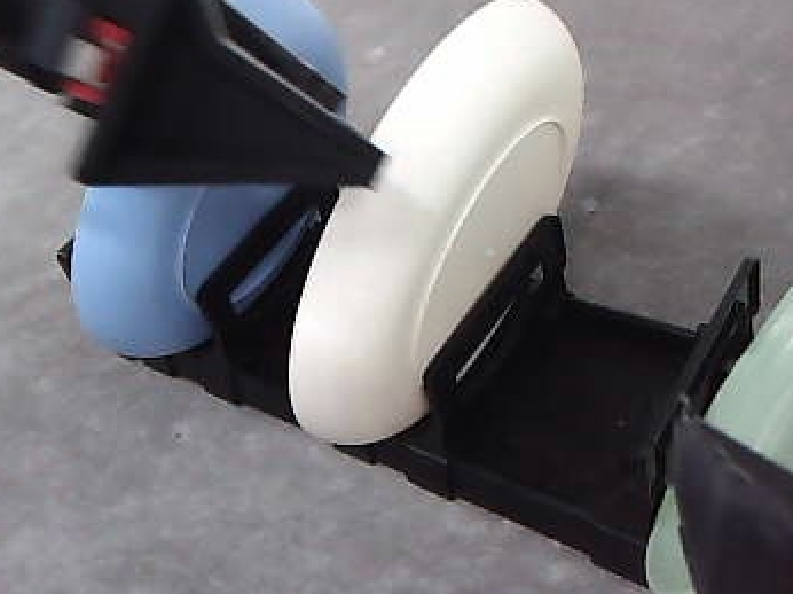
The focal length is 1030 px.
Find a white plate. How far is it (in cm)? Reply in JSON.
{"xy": [480, 131], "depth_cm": 36.2}
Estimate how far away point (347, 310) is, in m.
0.35
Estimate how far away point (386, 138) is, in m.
0.35
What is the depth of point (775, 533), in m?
0.10
